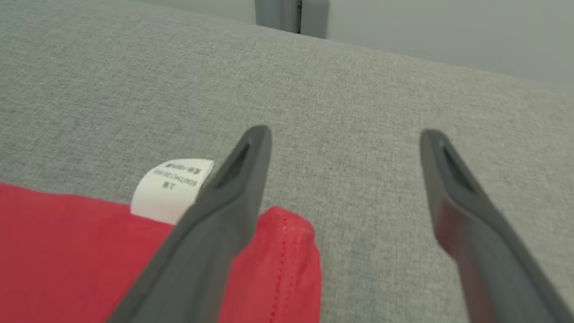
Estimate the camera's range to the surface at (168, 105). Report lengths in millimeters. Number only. 213
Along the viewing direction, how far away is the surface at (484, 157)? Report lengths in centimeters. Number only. 19.5
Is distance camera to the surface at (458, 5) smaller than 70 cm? Yes
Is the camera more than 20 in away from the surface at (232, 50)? No
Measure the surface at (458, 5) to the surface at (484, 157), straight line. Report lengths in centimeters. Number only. 35.4
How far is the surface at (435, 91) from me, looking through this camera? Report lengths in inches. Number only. 9.2
